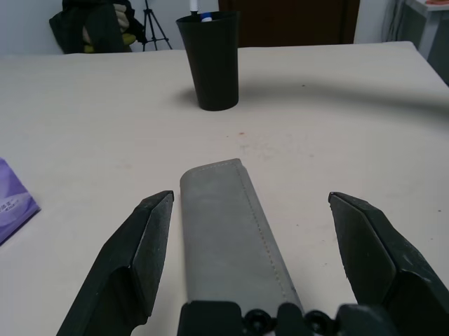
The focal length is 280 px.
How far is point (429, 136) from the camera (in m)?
0.279
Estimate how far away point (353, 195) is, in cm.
22.5
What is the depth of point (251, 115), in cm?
36.3
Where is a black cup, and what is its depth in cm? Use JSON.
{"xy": [211, 41], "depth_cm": 32.4}
